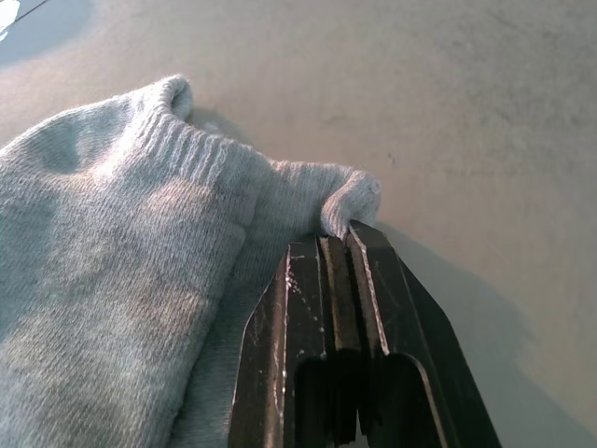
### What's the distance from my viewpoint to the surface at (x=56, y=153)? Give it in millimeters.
about 115 millimeters

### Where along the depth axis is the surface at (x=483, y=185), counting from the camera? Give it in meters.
about 0.109 meters

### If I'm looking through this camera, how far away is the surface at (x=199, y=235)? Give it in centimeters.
about 8.9 centimeters

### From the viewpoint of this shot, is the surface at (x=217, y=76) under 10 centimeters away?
no

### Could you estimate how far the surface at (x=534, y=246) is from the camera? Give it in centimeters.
about 9.8 centimeters

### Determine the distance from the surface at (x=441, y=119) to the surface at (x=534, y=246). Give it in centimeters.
about 5.0 centimeters

